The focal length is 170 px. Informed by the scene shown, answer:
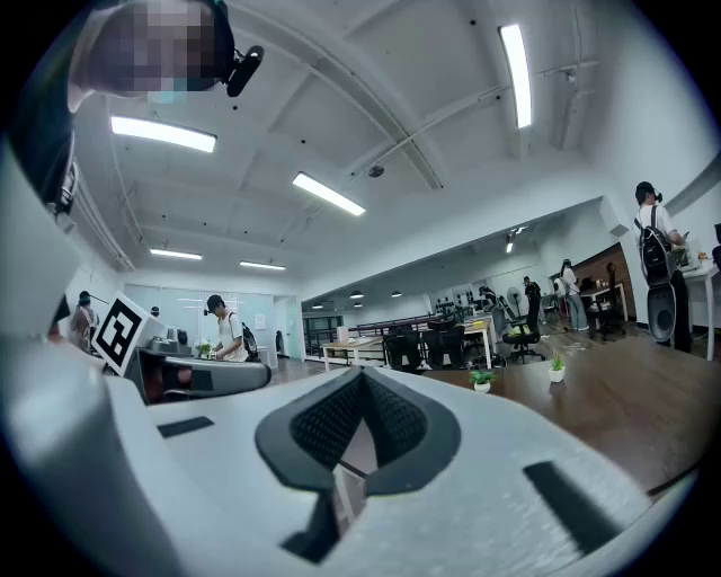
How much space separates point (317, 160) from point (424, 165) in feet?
5.931

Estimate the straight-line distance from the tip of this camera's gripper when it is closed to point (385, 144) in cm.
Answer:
309.3

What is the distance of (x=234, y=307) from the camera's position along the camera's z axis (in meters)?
4.344

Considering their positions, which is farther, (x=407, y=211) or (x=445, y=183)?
(x=407, y=211)

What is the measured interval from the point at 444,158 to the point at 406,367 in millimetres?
3444

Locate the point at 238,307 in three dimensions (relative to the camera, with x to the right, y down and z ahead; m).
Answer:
(-3.745, 0.710, 4.421)

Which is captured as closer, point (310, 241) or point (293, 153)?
point (293, 153)

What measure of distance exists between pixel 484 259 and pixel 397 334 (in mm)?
4138

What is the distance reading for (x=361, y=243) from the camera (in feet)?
14.239

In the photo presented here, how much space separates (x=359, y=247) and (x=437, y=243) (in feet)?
6.642

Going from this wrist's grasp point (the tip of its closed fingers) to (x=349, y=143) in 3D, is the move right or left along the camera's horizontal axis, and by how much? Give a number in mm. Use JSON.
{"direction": "left", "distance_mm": 193}

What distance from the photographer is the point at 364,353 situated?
14.661ft

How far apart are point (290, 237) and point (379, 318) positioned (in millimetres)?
3662

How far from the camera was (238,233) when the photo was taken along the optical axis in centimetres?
395.1

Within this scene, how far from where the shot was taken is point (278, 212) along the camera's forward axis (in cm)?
353.9

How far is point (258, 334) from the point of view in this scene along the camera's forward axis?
463.9 cm

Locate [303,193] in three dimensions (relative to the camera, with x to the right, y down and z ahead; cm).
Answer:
(-120.2, -183.5, 311.5)

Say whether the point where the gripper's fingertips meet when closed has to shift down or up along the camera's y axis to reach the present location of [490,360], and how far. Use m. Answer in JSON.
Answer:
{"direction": "down", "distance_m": 1.177}

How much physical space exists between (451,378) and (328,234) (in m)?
4.593

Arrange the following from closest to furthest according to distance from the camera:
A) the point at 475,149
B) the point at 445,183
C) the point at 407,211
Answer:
the point at 475,149, the point at 445,183, the point at 407,211

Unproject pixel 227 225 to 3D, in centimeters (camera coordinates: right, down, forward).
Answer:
(-345.6, -146.7, 352.8)

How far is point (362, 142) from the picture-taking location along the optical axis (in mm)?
2172

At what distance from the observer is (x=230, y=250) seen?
4.565m

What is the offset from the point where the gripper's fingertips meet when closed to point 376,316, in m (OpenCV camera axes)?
(0.461, 1.000, 5.299)

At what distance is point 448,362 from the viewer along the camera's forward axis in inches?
77.13

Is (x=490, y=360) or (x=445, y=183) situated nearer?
(x=490, y=360)

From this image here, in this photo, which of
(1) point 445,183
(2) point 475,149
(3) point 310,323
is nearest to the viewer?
(2) point 475,149
